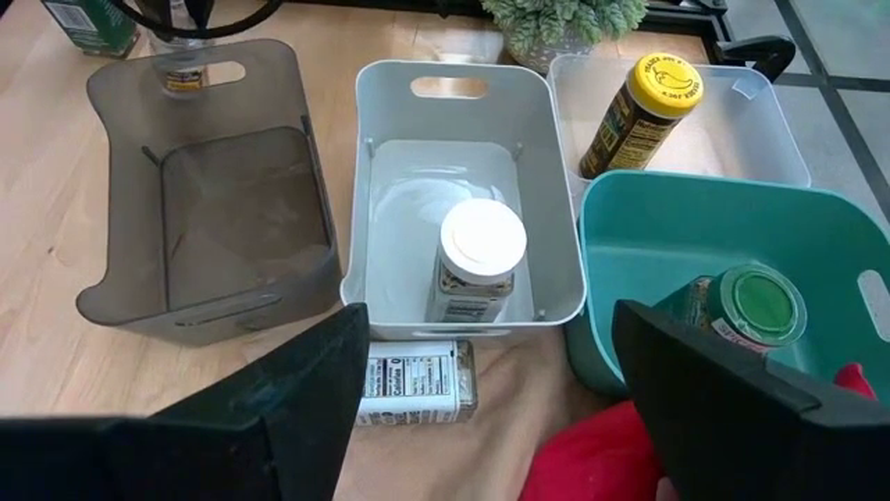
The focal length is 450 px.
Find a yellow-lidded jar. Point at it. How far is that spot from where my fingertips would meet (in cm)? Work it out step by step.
Where the fingertips would meet: pixel (487, 328), depth ~ 10.9 cm
Yellow-lidded jar: pixel (640, 113), depth ~ 30.9 cm
Ahead = object depth - fingertip depth = 30.9 - 10.9 = 20.0 cm
Right of the fingertips ~ 12.5 cm
Down from the fingertips ~ -11.3 cm
Distance = sqrt(ahead**2 + right**2 + down**2) = sqrt(20.0**2 + 12.5**2 + (-11.3)**2) = 26.2 cm
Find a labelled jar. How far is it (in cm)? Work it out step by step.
Location: (416, 383)
Opposite edges: (415, 341), (417, 422)
Size in the image = sqrt((417 - 415)**2 + (422 - 341)**2) = 81 px
Actual size ~ 4.7 cm
Depth = focal length * actual size / size in the image = 450 * 4.7 / 81 = 26.1 cm
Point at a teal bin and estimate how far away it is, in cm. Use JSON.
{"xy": [697, 265], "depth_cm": 36.0}
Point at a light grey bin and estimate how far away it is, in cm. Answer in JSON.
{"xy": [403, 195], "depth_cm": 37.2}
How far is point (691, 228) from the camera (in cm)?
34.6
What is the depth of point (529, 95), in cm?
34.7
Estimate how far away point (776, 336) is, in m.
0.22
